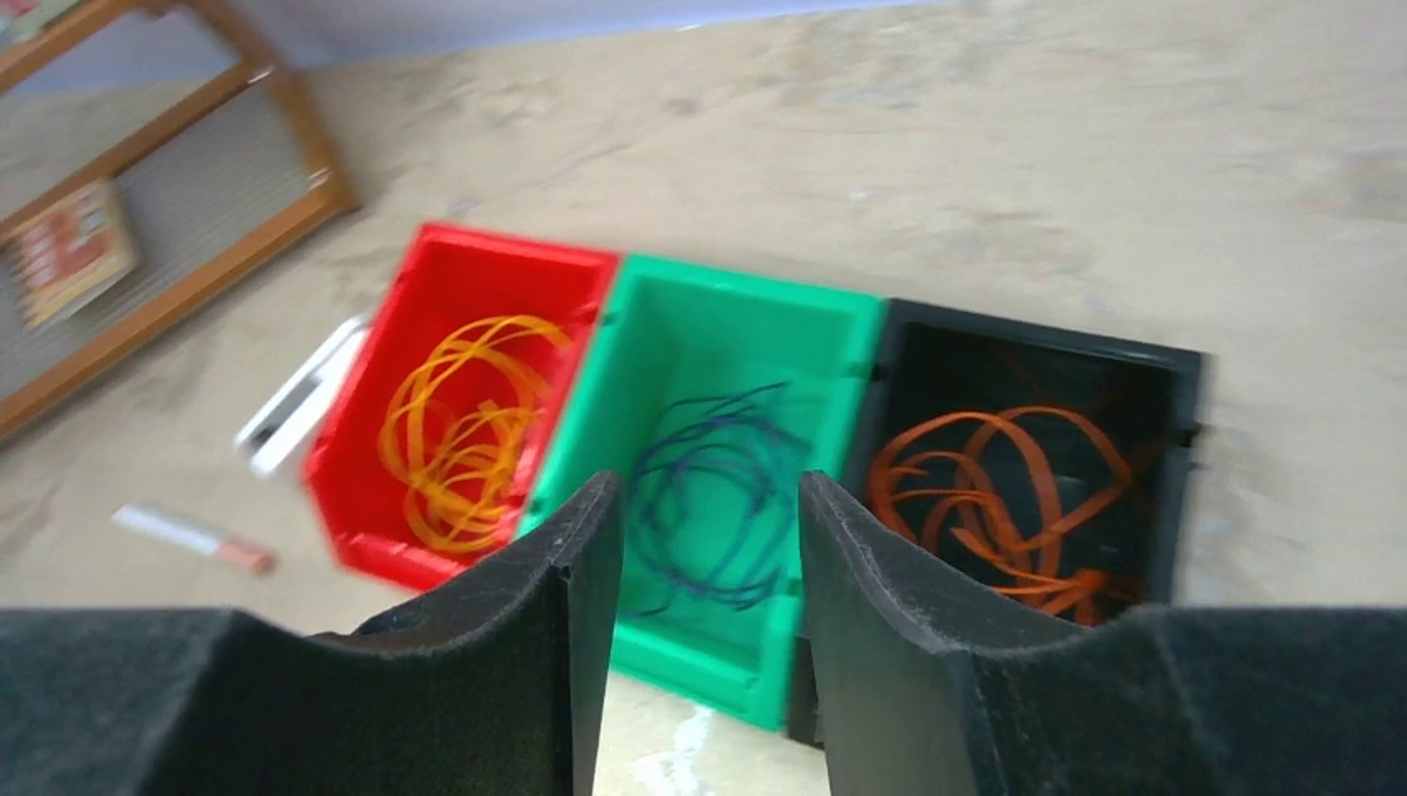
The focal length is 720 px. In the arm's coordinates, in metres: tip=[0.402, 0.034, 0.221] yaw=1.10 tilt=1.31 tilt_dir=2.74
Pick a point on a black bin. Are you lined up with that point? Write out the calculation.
Black bin: at (1027, 340)
Where the gripper would land if it went straight down: (820, 612)
Offset right in the image ≈ 0.094 m
Offset up in the image ≈ 0.088 m
Image right, in the arm's axes = (cos(yaw), sin(yaw)) = (cos(1.10), sin(1.10)) = (0.454, 0.891)
Image up, in the arm's axes = (-sin(yaw), cos(yaw)) = (-0.891, 0.454)
Move = offset right × image right + offset up × image up = 0.094 × (0.454, 0.891) + 0.088 × (-0.891, 0.454) = (-0.036, 0.124) m
New position = tip + move = (0.402, 0.034) + (-0.036, 0.124) = (0.366, 0.158) m
Distance to move = √((-0.036)² + 0.124²) = 0.129 m
Lined up (within 0.02 m)? 0.129 ≥ 0.02, so no
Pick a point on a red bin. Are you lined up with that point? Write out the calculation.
Red bin: at (483, 256)
Where the gripper would land if it went straight down: (820, 612)
Offset right in the image ≈ -0.149 m
Offset up in the image ≈ 0.168 m
Image right, in the arm's axes = (cos(yaw), sin(yaw)) = (cos(1.10), sin(1.10)) = (0.454, 0.891)
Image up, in the arm's axes = (-sin(yaw), cos(yaw)) = (-0.891, 0.454)
Move = offset right × image right + offset up × image up = -0.149 × (0.454, 0.891) + 0.168 × (-0.891, 0.454) = (-0.217, -0.056) m
New position = tip + move = (0.402, 0.034) + (-0.217, -0.056) = (0.185, -0.022) m
Distance to move = √((-0.217)² + (-0.056)²) = 0.224 m
Lined up (within 0.02 m)? 0.224 ≥ 0.02, so no
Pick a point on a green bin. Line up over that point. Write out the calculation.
Green bin: at (730, 315)
Where the gripper would land if it went straight down: (820, 612)
Offset right in the image ≈ -0.026 m
Offset up in the image ≈ 0.127 m
Image right, in the arm's axes = (cos(yaw), sin(yaw)) = (cos(1.10), sin(1.10)) = (0.454, 0.891)
Image up, in the arm's axes = (-sin(yaw), cos(yaw)) = (-0.891, 0.454)
Move = offset right × image right + offset up × image up = -0.026 × (0.454, 0.891) + 0.127 × (-0.891, 0.454) = (-0.125, 0.034) m
New position = tip + move = (0.402, 0.034) + (-0.125, 0.034) = (0.277, 0.068) m
Distance to move = √((-0.125)² + 0.034²) = 0.130 m
Lined up to begin with (within 0.02 m)? 0.130 ≥ 0.02, so no
